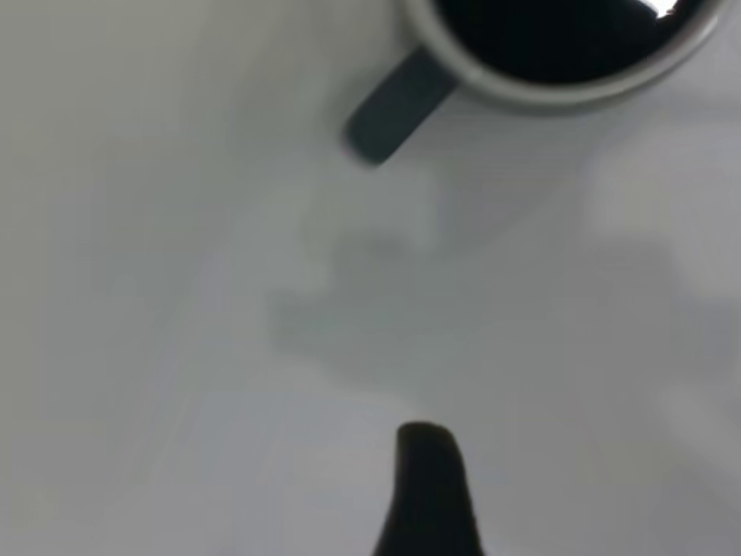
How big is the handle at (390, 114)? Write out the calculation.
Actual size ≈ 4.0 cm
Edges: (355, 151), (439, 64)
Size in pixels = sqrt((439 - 355)^2 + (151 - 64)^2) = 121 px
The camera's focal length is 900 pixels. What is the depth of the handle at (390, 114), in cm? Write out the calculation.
Distance from the camera = focal length * actual size / size in pixels = 900 * 4.0 / 121 = 29.8 cm
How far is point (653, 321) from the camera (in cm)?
31.5
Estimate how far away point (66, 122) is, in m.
0.339
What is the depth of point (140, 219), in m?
0.343
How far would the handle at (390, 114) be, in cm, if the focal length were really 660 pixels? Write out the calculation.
Distance from the camera = focal length * actual size / size in pixels = 660 * 4.0 / 121 = 21.8 cm
